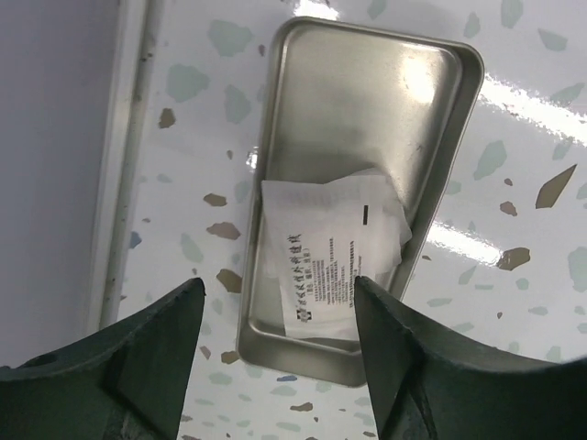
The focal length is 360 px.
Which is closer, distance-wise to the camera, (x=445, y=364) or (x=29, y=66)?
(x=445, y=364)

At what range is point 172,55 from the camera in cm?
17.8

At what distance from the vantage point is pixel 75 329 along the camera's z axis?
11.74 inches

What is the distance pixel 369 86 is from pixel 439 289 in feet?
0.423

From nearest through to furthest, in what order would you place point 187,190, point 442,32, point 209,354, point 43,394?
point 43,394 < point 442,32 < point 187,190 < point 209,354

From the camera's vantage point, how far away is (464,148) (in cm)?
18.2

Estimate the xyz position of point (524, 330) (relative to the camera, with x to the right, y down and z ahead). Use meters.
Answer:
(0.144, 0.069, 0.227)

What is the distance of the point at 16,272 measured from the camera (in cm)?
20.9

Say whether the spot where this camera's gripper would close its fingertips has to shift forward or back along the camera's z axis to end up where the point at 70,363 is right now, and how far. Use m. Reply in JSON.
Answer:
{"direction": "back", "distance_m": 0.079}

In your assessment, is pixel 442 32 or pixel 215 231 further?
pixel 215 231

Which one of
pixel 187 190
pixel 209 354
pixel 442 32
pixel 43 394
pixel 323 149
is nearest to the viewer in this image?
pixel 43 394

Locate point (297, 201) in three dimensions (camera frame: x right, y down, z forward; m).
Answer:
(-0.001, -0.011, 0.179)

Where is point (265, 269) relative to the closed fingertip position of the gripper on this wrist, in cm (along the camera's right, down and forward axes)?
(-1.4, 0.6, 8.2)

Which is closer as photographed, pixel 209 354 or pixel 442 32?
pixel 442 32

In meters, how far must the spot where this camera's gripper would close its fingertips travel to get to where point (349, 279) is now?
0.073

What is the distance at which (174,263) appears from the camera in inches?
9.32

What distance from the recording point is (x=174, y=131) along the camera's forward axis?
19.6 centimetres

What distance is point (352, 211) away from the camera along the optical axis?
0.596 ft

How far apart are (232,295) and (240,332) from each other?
0.083 feet

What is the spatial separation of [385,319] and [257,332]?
0.548 feet

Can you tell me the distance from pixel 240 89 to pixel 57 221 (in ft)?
0.475

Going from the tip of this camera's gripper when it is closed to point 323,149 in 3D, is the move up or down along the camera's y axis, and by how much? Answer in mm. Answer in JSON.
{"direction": "up", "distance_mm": 63}

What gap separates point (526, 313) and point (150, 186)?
0.245 metres

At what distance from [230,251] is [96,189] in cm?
9.9

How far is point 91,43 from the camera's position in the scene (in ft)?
0.600

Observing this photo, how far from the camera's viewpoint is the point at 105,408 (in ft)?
0.229

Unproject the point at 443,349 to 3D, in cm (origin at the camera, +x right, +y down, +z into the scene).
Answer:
(3.1, 2.7, 7.6)
